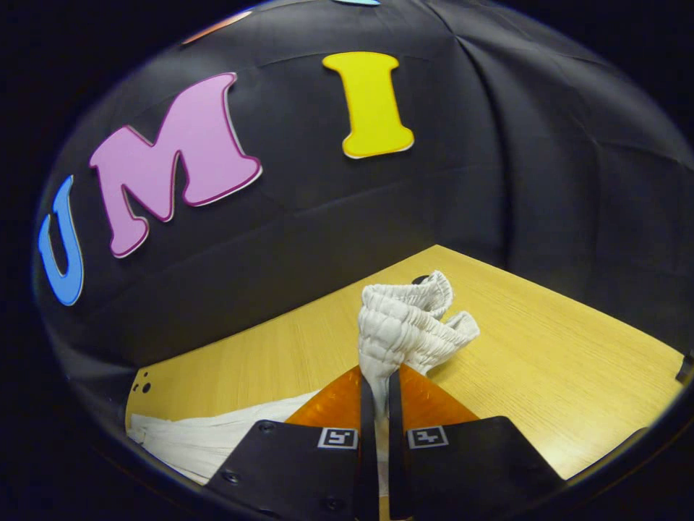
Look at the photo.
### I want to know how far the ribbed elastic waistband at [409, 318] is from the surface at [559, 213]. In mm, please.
Roughly 615 millimetres in a straight line.

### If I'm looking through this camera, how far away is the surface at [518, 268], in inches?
That's 21.9 inches.

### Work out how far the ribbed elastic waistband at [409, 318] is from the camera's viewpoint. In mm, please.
Looks like 137 millimetres.

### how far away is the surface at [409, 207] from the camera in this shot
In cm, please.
The camera is 53.3 centimetres from the surface at [409, 207].

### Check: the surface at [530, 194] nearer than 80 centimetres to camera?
Yes.

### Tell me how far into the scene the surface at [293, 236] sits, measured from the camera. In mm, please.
About 464 millimetres from the camera.

